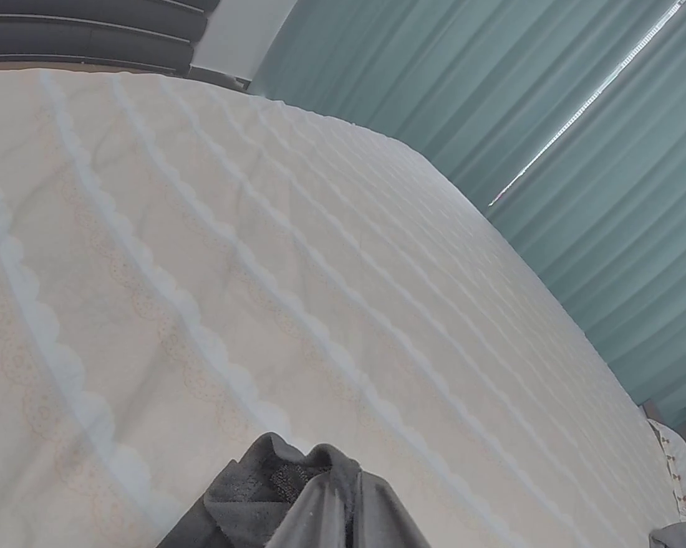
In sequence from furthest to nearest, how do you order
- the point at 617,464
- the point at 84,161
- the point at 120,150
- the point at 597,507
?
the point at 617,464 > the point at 597,507 > the point at 120,150 > the point at 84,161

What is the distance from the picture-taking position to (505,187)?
140.0cm

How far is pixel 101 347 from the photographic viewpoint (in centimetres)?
14.1

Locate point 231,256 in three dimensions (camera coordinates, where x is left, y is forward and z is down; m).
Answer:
(0.087, 0.245, -0.015)

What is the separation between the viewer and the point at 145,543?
0.309ft

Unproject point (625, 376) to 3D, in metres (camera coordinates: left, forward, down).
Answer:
(-1.419, 1.240, 0.471)

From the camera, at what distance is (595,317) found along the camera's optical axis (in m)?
1.278

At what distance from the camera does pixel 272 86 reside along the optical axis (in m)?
1.966

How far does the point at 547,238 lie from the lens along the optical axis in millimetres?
1342

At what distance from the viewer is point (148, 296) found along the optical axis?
17.9 cm

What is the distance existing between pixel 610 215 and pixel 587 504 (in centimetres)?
134.3

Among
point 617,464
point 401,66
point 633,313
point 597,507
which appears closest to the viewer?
point 597,507

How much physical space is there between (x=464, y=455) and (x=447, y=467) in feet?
0.094

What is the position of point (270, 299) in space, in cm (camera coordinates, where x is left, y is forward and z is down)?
(5.4, 23.8, 1.9)

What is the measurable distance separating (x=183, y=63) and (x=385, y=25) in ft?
3.679

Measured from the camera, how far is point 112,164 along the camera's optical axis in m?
0.235

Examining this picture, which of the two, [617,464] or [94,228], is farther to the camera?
[617,464]

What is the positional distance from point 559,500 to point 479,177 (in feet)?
4.730

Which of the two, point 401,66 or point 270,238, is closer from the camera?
point 270,238

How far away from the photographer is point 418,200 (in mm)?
712

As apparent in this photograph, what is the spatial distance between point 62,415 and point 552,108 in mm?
1716

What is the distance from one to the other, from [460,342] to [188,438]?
31.4cm
